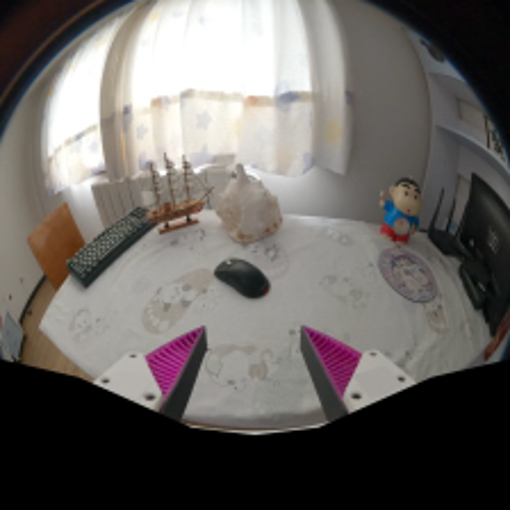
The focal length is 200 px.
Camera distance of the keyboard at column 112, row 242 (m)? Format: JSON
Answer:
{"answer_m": 0.462}
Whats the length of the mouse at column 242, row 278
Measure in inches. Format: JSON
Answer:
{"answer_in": 4.9}
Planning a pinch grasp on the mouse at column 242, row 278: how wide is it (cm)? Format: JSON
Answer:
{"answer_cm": 6.6}
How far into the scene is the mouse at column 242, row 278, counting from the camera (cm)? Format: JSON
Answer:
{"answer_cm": 40.1}
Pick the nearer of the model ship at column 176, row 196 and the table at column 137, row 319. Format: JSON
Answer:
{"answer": "table"}
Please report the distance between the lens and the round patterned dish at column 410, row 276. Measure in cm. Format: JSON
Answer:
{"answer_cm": 42.9}
